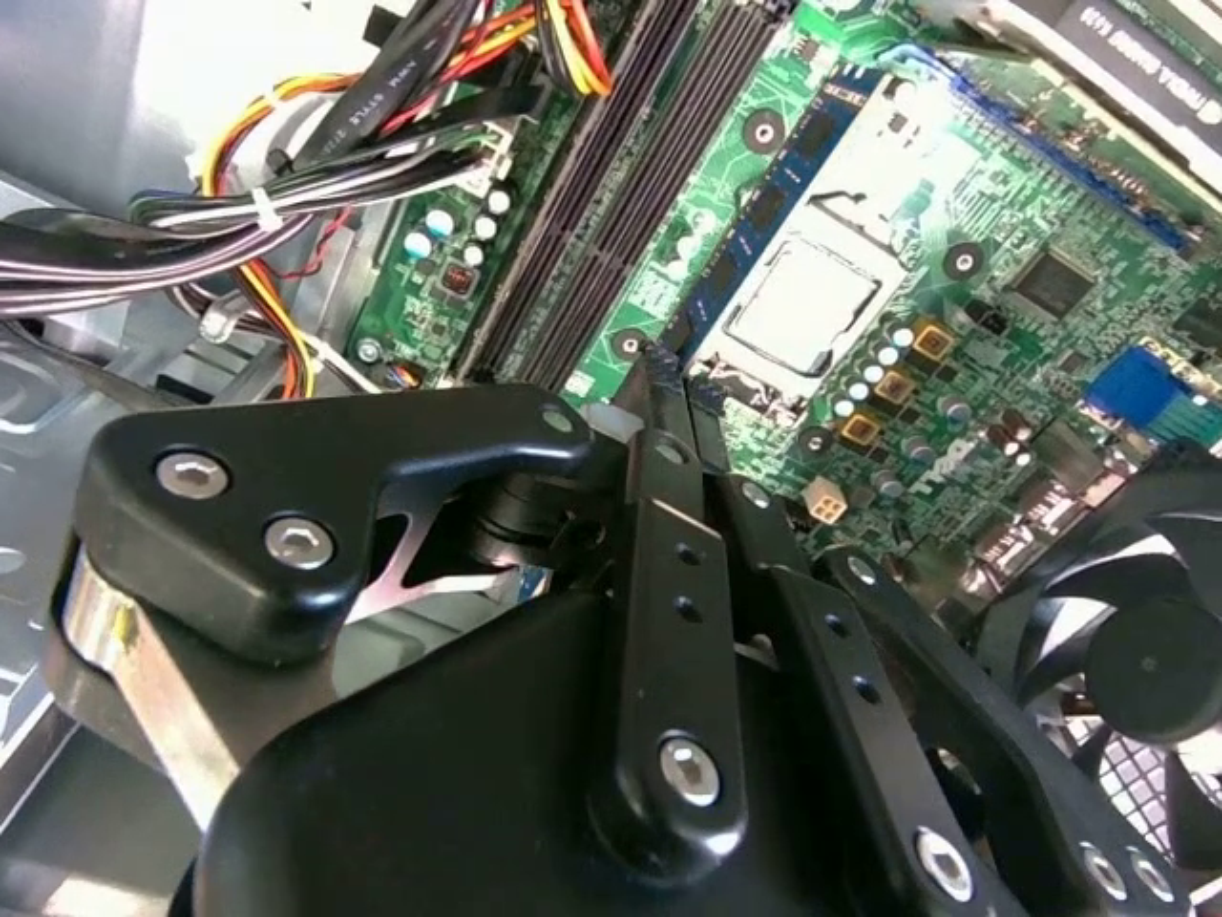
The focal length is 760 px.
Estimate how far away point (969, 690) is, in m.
0.099
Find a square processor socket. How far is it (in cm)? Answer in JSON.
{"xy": [821, 285], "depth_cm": 22.8}
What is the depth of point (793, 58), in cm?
20.0
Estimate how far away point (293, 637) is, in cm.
6.9
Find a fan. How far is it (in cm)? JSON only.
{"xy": [1135, 663], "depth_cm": 19.0}
